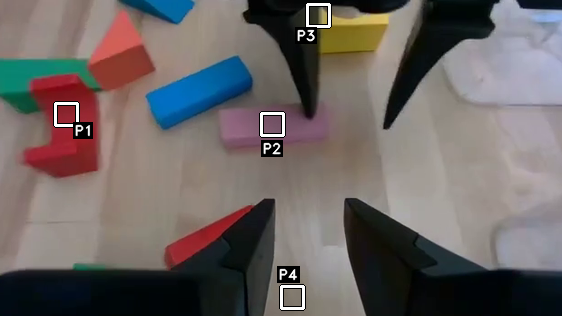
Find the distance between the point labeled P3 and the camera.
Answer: 18.1 cm, roughly.
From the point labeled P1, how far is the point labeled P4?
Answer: Best guess: 19.1 cm.
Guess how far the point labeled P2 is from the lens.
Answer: It's roughly 20.8 cm from the lens.
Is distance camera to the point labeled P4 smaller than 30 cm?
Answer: Yep
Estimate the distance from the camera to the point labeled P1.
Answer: Its depth is about 19.9 cm.
